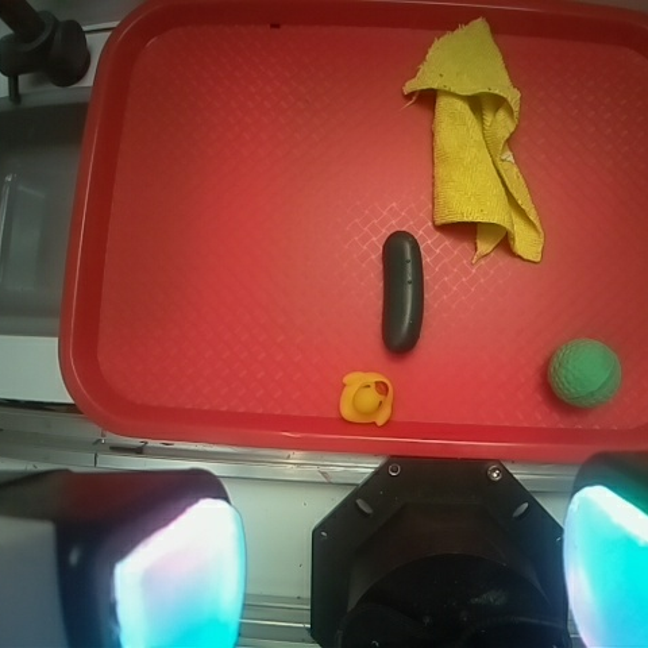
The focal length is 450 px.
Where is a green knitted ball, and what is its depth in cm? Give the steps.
Position in the image: (582, 373)
Edge pixels: (547, 373), (621, 373)
Apparent size = 621 − 547 = 74 px
Real size ≈ 4.0 cm
Depth = focal length × real size / apparent size = 450 × 4.0 / 74 = 24.3 cm
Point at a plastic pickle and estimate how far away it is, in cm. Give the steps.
Position in the image: (401, 290)
Edge pixels: (402, 231), (402, 353)
Apparent size = 353 − 231 = 122 px
Real size ≈ 7.4 cm
Depth = focal length × real size / apparent size = 450 × 7.4 / 122 = 27.3 cm
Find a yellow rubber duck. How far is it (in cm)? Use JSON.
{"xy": [366, 397], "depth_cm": 26.4}
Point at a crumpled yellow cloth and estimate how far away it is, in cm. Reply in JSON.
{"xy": [481, 149], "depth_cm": 27.0}
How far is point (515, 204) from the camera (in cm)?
27.9
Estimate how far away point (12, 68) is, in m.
0.288
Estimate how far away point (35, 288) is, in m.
0.297
